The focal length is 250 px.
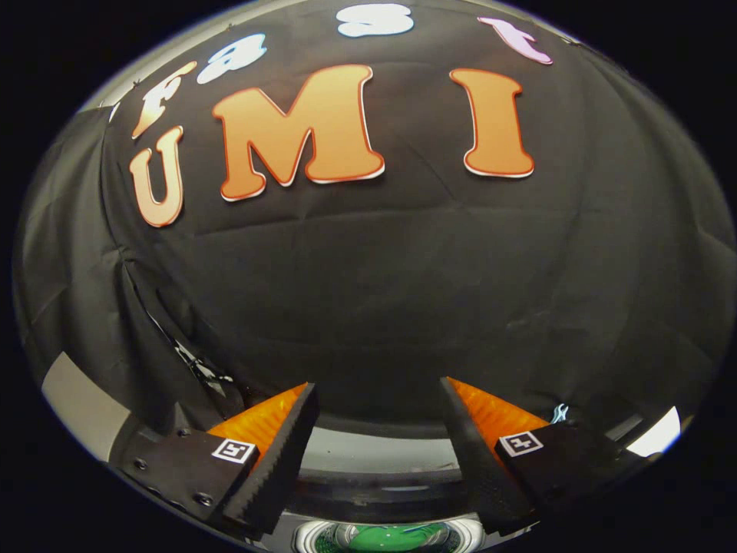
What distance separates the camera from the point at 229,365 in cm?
92.0

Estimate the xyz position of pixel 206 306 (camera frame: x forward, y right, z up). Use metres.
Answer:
(0.738, -0.560, -0.110)

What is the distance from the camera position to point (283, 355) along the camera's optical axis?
77.8 centimetres

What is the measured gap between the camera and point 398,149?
0.433 metres

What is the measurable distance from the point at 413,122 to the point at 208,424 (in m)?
1.422

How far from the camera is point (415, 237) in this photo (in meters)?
0.513

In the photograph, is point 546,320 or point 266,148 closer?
point 266,148

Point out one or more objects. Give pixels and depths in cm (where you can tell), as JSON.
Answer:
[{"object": "pale grey strip", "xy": [79, 400]}, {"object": "black cloth wall", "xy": [377, 307], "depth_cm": 60.8}, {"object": "washing machine", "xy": [377, 461], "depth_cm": 86.6}]

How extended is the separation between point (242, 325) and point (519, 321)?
83.9 cm

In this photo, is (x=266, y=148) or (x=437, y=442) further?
(x=437, y=442)

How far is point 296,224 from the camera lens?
1.747ft

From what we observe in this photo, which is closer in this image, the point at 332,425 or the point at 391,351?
the point at 391,351

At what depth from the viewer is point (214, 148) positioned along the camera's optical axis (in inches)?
17.99

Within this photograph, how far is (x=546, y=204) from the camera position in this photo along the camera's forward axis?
0.438 metres

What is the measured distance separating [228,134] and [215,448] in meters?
0.660

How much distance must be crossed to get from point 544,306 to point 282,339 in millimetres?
774

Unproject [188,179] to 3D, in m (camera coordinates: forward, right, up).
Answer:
(0.503, -0.488, 0.308)

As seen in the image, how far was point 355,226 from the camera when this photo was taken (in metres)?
0.517
